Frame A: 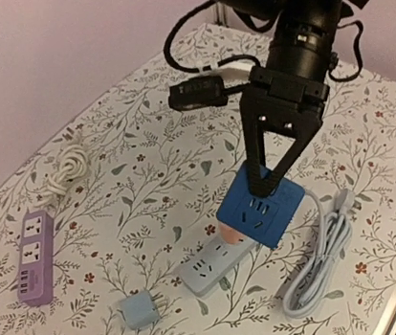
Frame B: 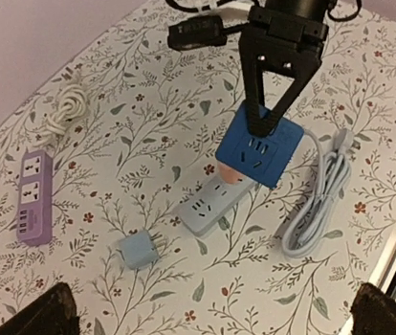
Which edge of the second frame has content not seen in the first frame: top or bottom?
bottom
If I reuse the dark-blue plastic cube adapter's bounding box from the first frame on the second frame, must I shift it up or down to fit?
up
